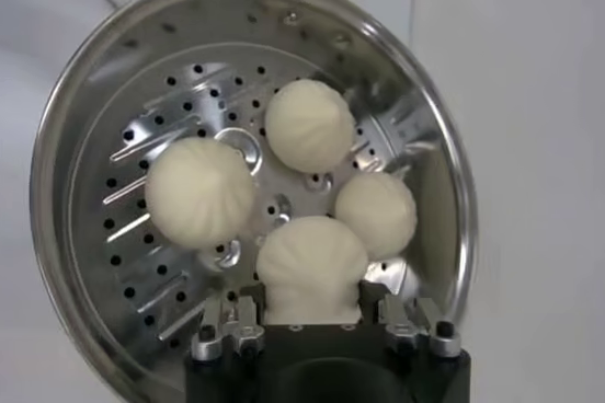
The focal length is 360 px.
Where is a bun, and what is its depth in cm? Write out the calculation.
Pixel: (312, 265)
Endpoints: (257, 270), (365, 270)
Size in the image = 365 - 257 = 108 px
Physical size: about 6.8 cm
Depth = focal length * physical size / size in the image = 360 * 6.8 / 108 = 22.7 cm
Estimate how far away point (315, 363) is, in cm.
13.4
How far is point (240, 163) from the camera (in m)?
0.243
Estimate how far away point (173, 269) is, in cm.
25.5
